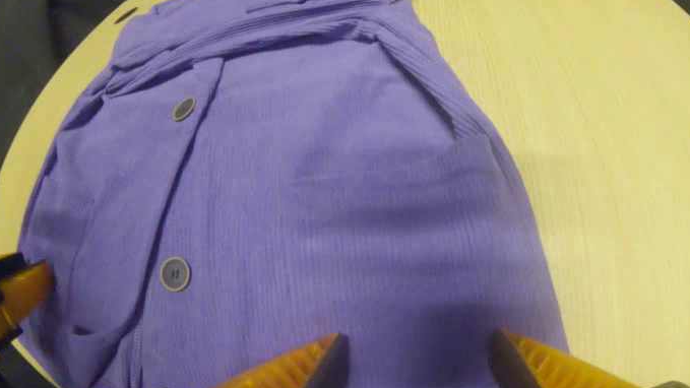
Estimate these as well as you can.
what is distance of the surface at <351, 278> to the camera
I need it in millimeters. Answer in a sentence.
The distance between the lens and the surface at <351, 278> is 124 mm.
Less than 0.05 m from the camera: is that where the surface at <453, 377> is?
No.
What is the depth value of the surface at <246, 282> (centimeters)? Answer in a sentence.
The surface at <246, 282> lies at roughly 13 cm from the camera.
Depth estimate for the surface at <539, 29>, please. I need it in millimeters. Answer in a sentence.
The distance between the lens and the surface at <539, 29> is 205 mm.
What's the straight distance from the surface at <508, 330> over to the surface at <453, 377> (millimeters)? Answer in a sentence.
Going straight from the surface at <508, 330> to the surface at <453, 377> covers 29 mm.
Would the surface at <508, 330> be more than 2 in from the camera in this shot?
Yes.
